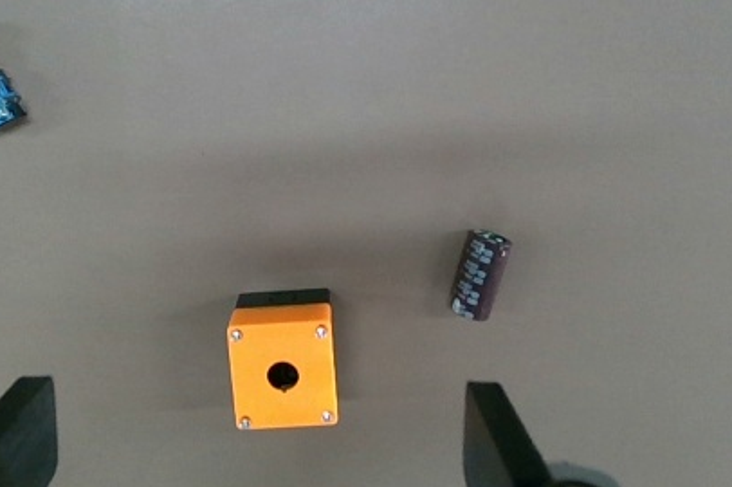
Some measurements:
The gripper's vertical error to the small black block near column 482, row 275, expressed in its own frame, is 77 millimeters down.
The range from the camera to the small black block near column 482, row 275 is 515 millimeters.
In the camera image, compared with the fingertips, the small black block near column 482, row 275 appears higher.
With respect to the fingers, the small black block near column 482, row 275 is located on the right.
